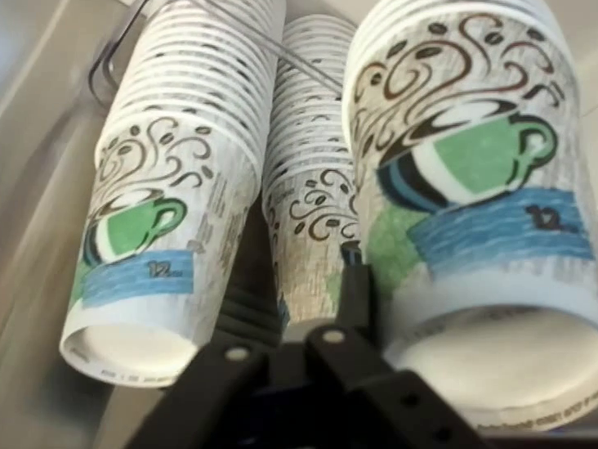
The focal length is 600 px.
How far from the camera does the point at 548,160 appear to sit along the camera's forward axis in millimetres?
148

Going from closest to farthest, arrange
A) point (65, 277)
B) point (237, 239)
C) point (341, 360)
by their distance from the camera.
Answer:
point (341, 360) < point (237, 239) < point (65, 277)

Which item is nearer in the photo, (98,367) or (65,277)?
(98,367)

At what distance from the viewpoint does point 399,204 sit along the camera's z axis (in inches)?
6.01

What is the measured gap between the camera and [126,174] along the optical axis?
11.41 inches

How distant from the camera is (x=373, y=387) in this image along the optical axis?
97mm

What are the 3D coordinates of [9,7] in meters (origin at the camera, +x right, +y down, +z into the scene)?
(-0.193, -0.146, 0.432)

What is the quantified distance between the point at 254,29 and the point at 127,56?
0.096 metres

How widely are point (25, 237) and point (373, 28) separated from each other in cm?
28.5

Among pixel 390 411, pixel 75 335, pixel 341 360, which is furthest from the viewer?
pixel 75 335

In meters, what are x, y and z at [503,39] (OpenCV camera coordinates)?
(0.061, -0.055, 0.172)

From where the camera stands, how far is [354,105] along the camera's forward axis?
19.6cm

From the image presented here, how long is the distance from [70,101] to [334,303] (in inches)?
9.60

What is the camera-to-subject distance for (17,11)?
434 millimetres

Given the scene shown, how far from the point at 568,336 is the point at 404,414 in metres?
0.066

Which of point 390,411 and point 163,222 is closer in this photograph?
point 390,411

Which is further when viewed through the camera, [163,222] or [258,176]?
[258,176]

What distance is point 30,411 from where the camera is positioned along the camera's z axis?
1.211 feet

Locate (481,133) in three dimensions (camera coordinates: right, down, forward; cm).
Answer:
(4.8, -2.4, 15.2)

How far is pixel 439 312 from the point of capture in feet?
0.421

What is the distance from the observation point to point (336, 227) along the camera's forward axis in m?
0.351

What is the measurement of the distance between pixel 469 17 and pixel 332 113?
0.724 ft

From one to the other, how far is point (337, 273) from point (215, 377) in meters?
0.228
